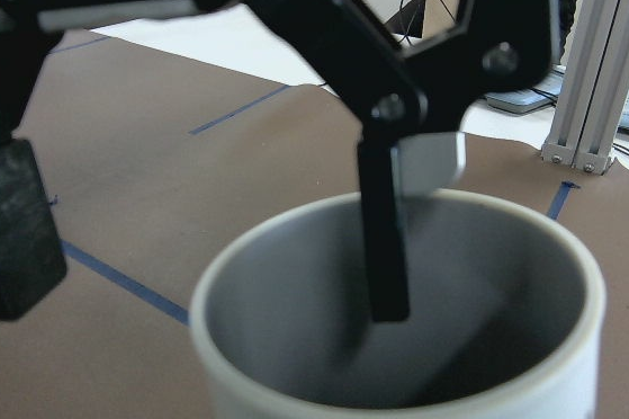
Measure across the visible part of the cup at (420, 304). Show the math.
Physical size ≈ 8.2 cm
Edges: (192, 304), (603, 304)
Size in pixels = 603 − 192 = 411 px
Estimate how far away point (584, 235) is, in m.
0.47
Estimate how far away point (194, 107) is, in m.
0.69
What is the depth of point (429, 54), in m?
0.10
